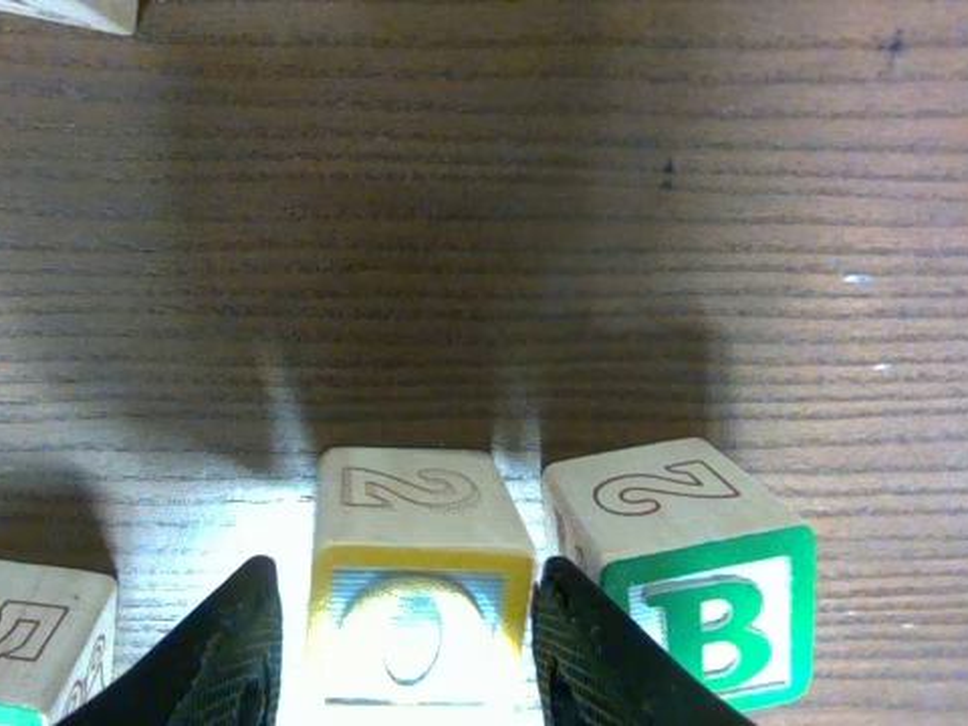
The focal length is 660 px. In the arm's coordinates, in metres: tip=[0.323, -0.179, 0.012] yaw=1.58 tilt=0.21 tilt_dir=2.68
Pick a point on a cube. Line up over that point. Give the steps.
Cube: pixel (686, 541)
Where the gripper would land: (396, 596)
Error right in the picture ~ 0.038 m
Error up in the picture ~ 0.012 m
Picture right, in the arm's axes = (cos(yaw), sin(yaw)) = (cos(1.58), sin(1.58)) = (-0.009, 1.000)
Picture up, in the arm's axes = (-sin(yaw), cos(yaw)) = (-1.000, -0.009)
Move = error right * picture right + error up * picture up = 0.038 * (-0.009, 1.000) + 0.012 * (-1.000, -0.009) = (-0.012, 0.038) m
Target = tip + move = (0.323, -0.179) + (-0.012, 0.038) = (0.311, -0.141) m
Distance to move = sqrt((-0.012)**2 + 0.038**2) = 0.040 m
Lined up already (within 0.02 m)? 0.040 >= 0.02, so no
